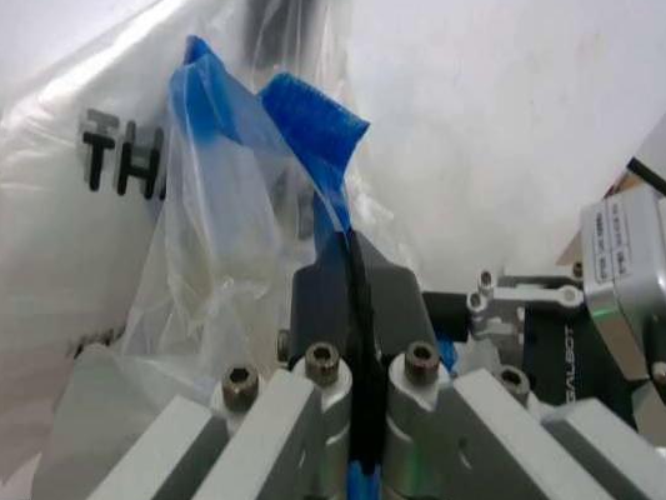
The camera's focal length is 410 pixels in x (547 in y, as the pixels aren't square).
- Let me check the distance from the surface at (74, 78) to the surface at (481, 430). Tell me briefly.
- approx 268 millimetres
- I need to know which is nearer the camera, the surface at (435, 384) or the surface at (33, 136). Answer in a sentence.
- It looks like the surface at (435, 384) is nearer.
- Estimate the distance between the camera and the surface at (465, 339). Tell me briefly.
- Depth: 240 millimetres.
